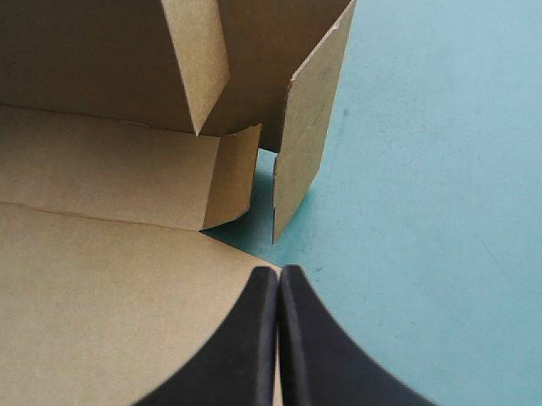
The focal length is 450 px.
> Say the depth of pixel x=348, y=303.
Approximately 39.4 cm.
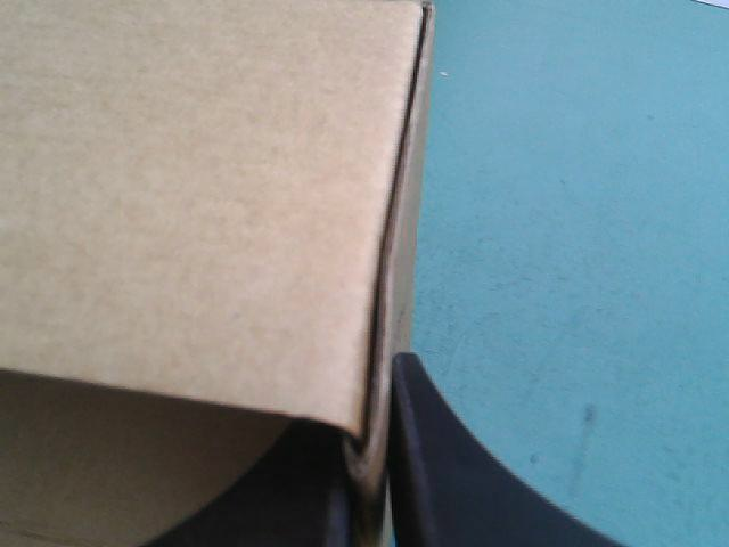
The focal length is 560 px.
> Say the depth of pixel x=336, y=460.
Approximately 7.9 cm.
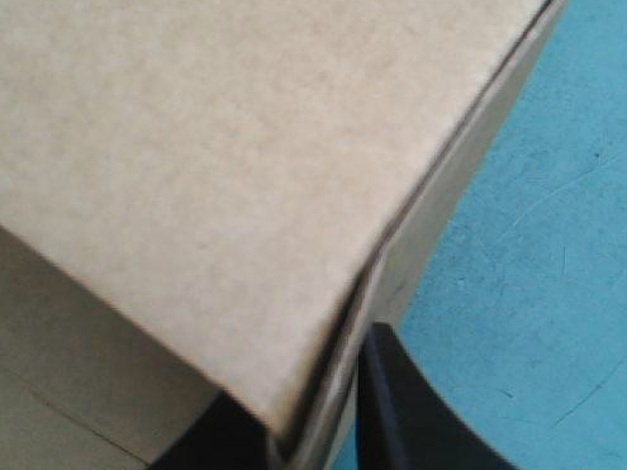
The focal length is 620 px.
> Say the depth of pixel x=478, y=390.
Approximately 26.3 cm.
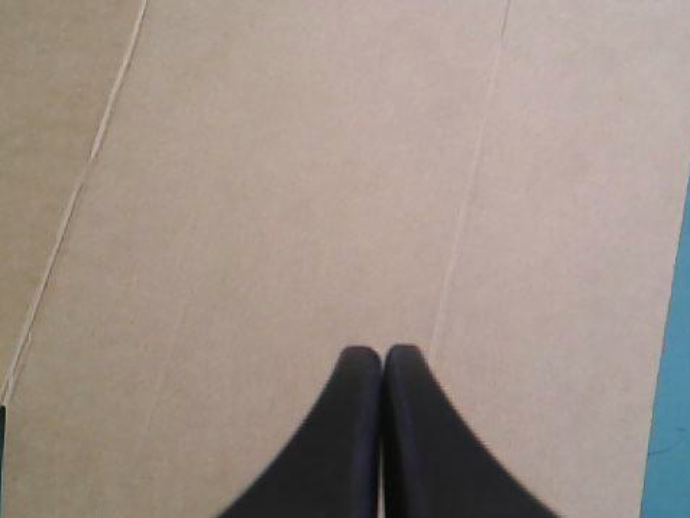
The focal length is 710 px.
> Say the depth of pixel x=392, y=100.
Approximately 35.1 cm.
